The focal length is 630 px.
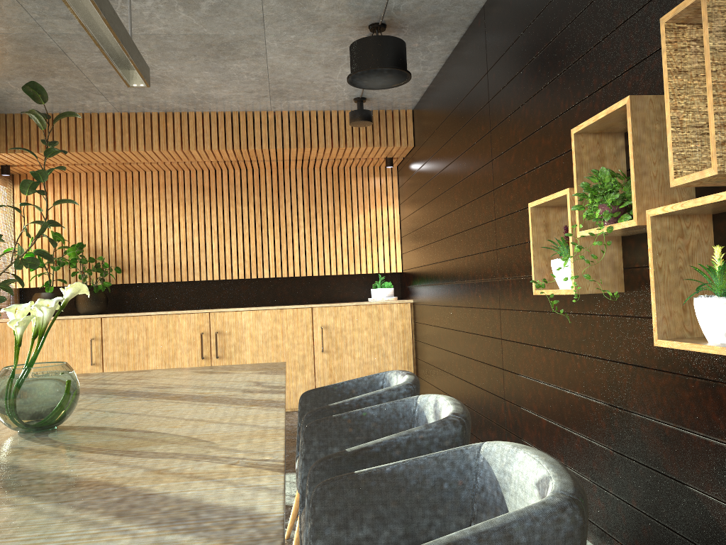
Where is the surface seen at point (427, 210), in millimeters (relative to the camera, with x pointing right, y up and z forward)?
(696, 673, 6823)

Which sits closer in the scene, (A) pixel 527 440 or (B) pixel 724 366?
(B) pixel 724 366

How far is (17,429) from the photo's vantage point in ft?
7.37

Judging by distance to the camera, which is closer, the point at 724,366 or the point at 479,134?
the point at 724,366

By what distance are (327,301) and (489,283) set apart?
12.9ft

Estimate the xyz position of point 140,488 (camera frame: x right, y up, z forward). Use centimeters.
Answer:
(-54, -53, 153)

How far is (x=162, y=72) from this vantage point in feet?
19.0

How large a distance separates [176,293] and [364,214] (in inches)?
106

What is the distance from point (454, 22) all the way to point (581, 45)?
1992mm

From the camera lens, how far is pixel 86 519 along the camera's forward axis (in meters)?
1.33

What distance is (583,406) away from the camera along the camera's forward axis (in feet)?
11.0

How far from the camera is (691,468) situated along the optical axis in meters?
2.47

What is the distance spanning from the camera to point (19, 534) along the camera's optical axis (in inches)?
49.7

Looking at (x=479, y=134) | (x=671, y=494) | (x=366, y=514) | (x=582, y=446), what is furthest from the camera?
(x=479, y=134)

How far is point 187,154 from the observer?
7205mm

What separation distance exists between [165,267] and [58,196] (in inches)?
62.3

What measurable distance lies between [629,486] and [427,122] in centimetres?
457

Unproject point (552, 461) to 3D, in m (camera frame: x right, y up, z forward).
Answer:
(0.47, -0.47, 1.56)

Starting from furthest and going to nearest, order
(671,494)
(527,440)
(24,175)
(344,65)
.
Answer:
(24,175) > (344,65) > (527,440) > (671,494)

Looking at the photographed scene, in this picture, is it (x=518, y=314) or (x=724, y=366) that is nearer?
(x=724, y=366)

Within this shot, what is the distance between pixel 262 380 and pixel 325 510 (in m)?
1.65

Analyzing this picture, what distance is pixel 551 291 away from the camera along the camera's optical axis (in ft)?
10.3

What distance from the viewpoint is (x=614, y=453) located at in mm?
3060
